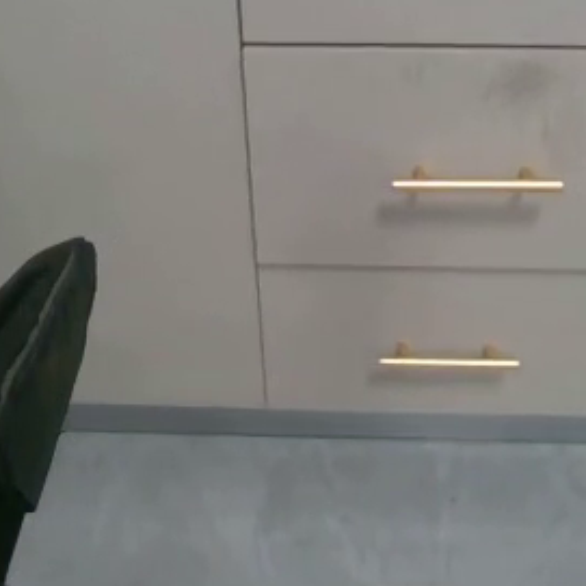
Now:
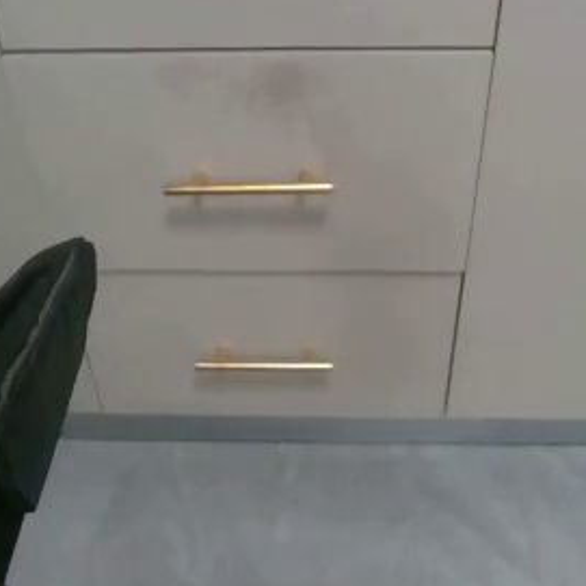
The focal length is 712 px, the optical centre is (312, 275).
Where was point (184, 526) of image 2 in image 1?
[347, 523]
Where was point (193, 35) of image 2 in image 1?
[443, 31]
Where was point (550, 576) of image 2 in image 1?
out of view
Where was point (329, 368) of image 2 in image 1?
[514, 366]
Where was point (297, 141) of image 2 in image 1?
[524, 139]
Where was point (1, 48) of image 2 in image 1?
[242, 40]
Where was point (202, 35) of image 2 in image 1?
[451, 31]
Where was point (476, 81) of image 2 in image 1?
out of view
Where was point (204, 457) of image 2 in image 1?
[353, 454]
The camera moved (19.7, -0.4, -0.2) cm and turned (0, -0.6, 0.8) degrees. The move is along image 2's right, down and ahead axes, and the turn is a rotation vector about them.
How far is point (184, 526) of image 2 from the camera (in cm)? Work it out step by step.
Match in image 1: (347, 523)
Lens distortion: small
With the camera's turn undone = (347, 523) rotated by (0, 0.6, -0.8) degrees = (358, 523)
Parallax in x = 358 − 184 = 174 px
Pixels from centre = 358 − 312 = 46 px
Depth = (focal length × move right − pixels from centre × move ahead) / parallax = (712 × 19.7 − 46 × (-0.2)) / 174 = (14026.4 − (-9.2)) / 174 = 14035.6 / 174 = 80.7 cm
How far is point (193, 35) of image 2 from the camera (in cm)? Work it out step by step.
Match in image 1: (443, 31)
Lens distortion: small
With the camera's turn undone = (443, 31) rotated by (0, 0.6, -0.8) degrees = (447, 29)
Parallax in x = 447 − 193 = 254 px
Pixels from centre = 447 − 312 = 135 px
Depth = (focal length × move right − pixels from centre × move ahead) / parallax = (712 × 19.7 − 135 × (-0.2)) / 254 = (14026.4 − (-27)) / 254 = 14053.4 / 254 = 55.3 cm
